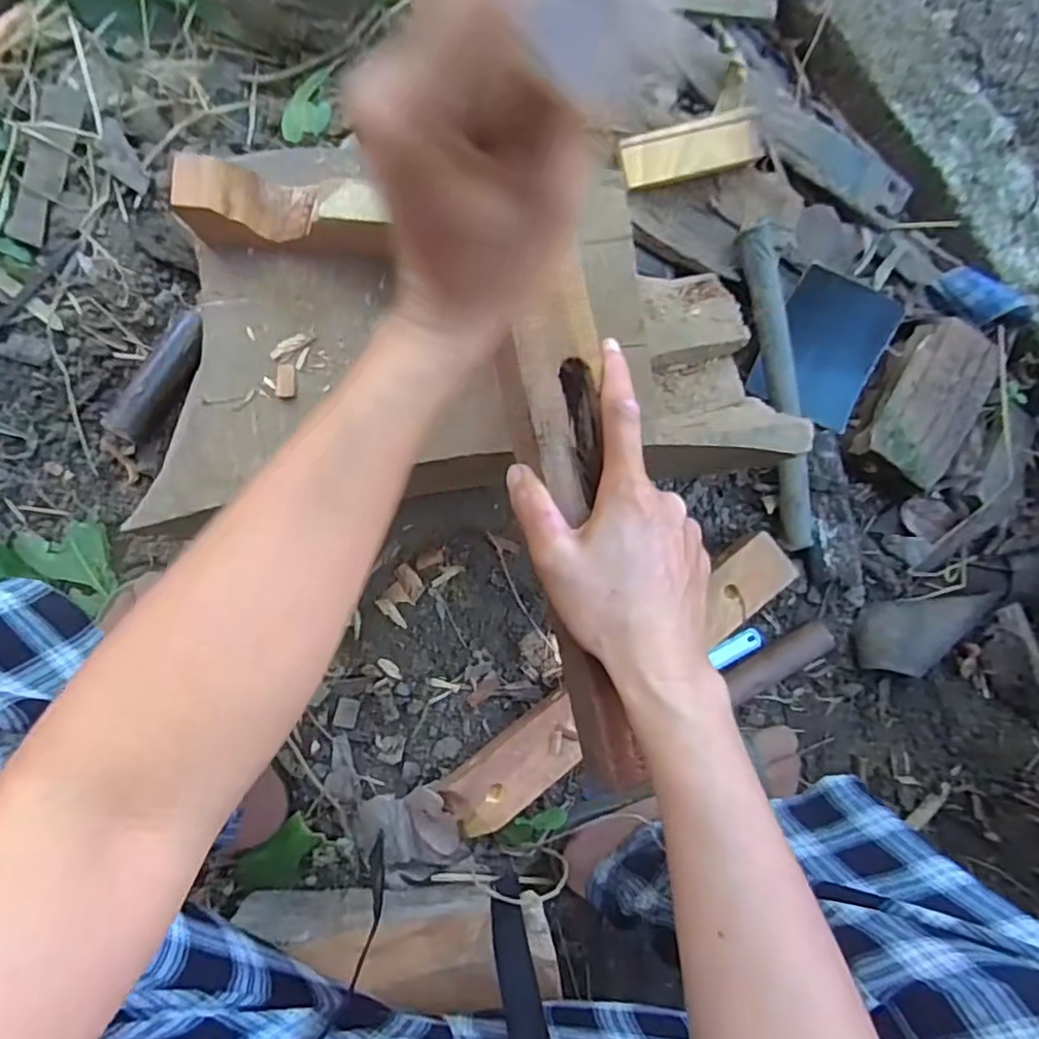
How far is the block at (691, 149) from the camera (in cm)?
54.1
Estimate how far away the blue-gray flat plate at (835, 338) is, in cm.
59.2
